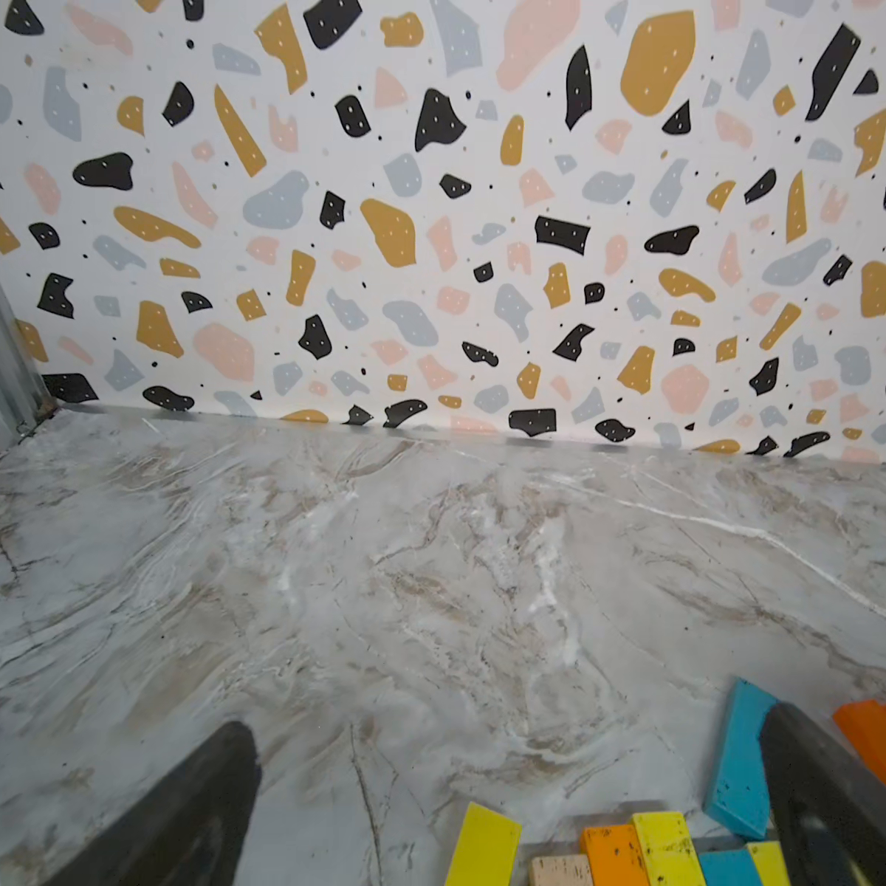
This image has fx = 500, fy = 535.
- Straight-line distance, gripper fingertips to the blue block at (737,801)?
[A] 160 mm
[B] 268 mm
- B
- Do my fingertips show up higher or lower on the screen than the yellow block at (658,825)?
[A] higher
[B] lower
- A
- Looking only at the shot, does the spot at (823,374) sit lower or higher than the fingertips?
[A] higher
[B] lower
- A
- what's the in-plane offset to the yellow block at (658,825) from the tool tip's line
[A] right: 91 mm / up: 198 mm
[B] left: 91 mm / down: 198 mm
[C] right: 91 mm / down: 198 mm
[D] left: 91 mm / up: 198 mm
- C
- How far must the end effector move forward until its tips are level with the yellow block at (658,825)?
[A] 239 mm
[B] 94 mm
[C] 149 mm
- B
